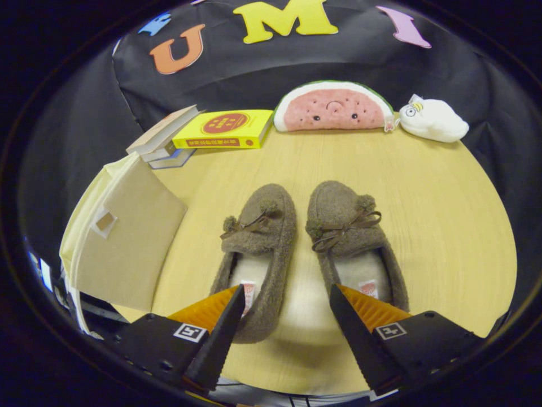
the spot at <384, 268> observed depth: 15.7cm
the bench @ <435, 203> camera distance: 21.9cm
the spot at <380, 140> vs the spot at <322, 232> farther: The spot at <380, 140>
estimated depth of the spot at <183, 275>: 26.6cm
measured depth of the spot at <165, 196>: 30.4cm
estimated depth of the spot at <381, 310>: 8.0cm
